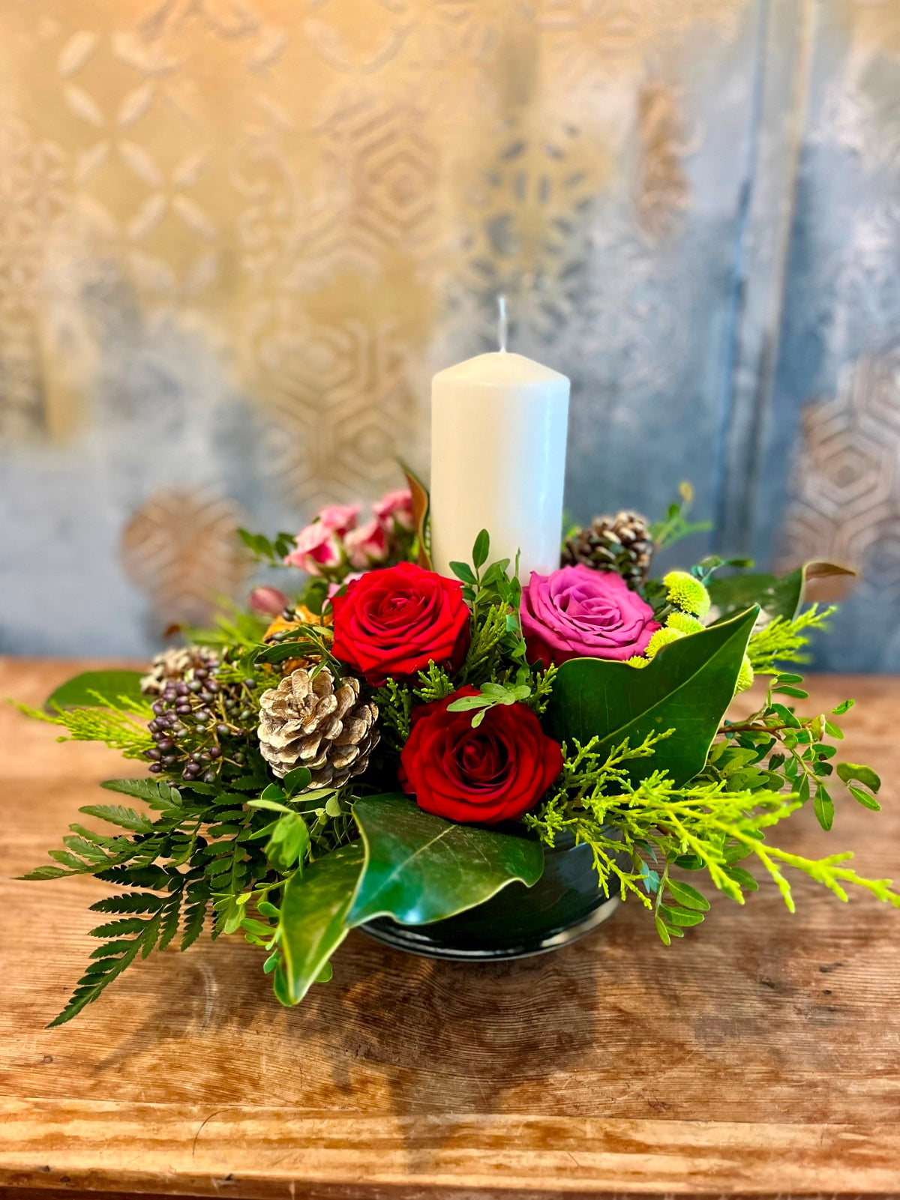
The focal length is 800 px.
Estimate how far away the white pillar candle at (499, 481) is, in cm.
50.5
